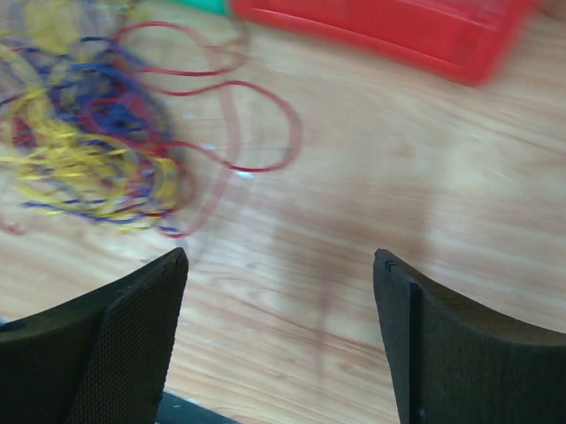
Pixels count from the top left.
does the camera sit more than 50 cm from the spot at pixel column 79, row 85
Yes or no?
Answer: no
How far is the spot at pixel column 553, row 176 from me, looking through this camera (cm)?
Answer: 17.4 cm
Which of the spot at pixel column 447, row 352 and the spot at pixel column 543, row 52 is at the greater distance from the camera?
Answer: the spot at pixel column 543, row 52
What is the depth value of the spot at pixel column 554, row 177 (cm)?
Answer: 17.4 cm
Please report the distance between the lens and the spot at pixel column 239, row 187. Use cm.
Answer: 21.1 cm
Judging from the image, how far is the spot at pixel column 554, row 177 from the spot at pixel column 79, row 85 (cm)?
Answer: 26.5 cm
